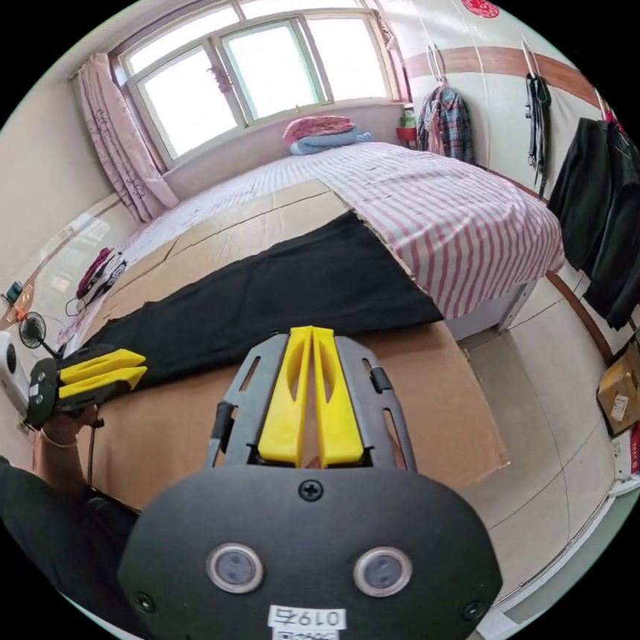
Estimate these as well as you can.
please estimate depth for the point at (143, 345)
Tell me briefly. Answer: Roughly 38.2 cm from the viewpoint.
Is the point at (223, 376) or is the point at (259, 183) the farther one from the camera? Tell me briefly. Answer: Probably the point at (259, 183).
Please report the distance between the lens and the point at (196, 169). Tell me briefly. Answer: Around 195.8 cm.
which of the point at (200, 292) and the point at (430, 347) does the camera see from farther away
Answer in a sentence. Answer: The point at (200, 292) is deeper.
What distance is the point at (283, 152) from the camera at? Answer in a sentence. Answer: It's 210.7 cm away.
